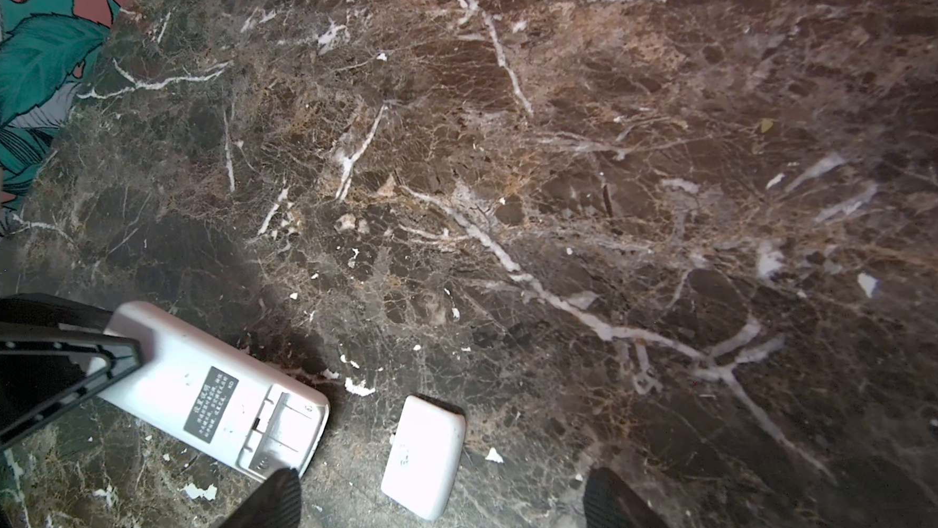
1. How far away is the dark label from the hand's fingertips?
approx 164 millimeters
